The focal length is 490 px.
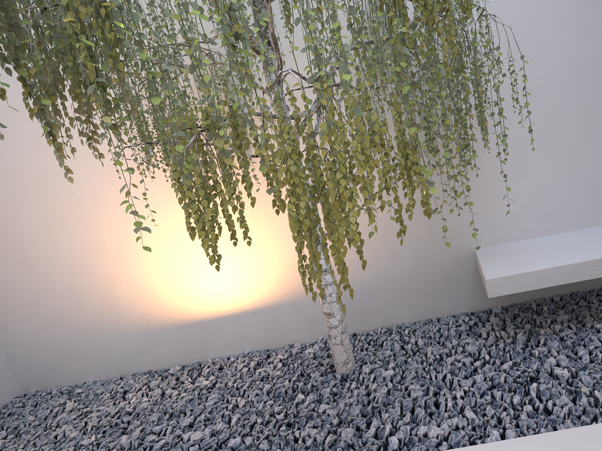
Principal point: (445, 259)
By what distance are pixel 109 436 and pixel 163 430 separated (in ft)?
1.17

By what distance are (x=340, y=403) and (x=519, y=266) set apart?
1.13 metres

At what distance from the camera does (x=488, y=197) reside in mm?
3101

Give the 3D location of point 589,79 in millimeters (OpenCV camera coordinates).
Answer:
(871, -1068, 2941)

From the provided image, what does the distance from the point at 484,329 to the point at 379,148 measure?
1.65 m

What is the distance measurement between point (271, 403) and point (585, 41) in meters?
2.64

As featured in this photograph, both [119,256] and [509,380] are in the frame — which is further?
[119,256]

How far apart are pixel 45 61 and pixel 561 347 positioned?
2.58 meters

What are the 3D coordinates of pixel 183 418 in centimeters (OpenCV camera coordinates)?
(-132, 83, 258)

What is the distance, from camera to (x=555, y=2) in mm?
2837

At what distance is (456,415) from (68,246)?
2749 mm

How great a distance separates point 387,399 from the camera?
2371 mm

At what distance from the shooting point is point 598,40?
2.89 meters

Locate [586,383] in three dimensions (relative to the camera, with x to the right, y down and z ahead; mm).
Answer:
(652, 545, 2167)

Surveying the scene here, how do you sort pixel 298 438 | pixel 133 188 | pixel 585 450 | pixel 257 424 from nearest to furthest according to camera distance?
pixel 585 450 → pixel 298 438 → pixel 257 424 → pixel 133 188

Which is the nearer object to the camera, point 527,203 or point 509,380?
point 509,380

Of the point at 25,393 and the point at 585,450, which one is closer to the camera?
the point at 585,450

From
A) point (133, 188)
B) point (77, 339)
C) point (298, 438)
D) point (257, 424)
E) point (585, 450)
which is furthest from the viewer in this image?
point (77, 339)

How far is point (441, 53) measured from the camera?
289 cm

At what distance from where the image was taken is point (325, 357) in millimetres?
3022

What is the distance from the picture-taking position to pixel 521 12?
9.33 feet

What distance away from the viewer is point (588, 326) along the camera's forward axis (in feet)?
8.93

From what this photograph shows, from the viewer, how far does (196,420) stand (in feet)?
8.21
